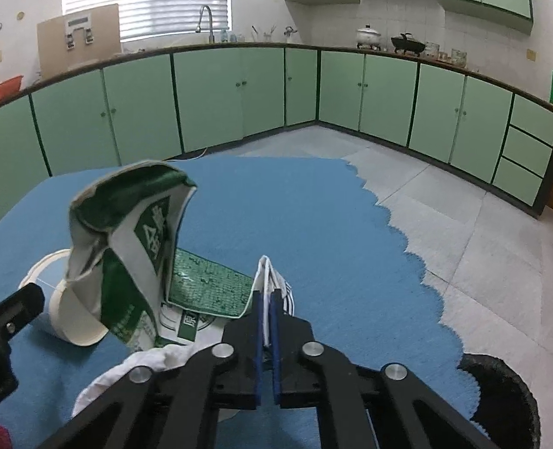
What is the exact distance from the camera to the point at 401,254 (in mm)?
207

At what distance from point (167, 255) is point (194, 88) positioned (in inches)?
67.79

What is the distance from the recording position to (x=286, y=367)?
7.3 centimetres

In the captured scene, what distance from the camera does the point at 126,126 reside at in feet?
4.344

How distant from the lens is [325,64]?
6.873 feet

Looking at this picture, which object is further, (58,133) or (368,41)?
(368,41)

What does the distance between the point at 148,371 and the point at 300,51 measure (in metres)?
2.429

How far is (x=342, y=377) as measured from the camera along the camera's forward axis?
0.063 meters

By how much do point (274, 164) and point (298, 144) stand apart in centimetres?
170.4

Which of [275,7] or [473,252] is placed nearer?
[473,252]

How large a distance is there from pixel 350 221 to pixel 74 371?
26.2cm

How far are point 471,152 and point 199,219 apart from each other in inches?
78.41

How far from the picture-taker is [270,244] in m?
0.230

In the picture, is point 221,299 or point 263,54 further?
point 263,54

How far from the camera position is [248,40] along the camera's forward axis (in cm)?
207.9

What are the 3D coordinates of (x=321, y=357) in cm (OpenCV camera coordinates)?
(1.4, 4.0, 7.3)

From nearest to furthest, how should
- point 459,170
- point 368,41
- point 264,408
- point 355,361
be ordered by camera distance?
point 264,408
point 355,361
point 459,170
point 368,41

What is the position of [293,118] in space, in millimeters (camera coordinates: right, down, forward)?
(154, -939, 2249)

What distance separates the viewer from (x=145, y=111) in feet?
4.489

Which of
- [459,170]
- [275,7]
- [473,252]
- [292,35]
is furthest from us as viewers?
[292,35]

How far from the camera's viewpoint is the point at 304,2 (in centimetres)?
219.0

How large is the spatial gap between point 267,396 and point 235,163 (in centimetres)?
31.7

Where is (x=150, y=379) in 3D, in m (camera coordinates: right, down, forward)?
(-0.034, 0.043, 0.059)
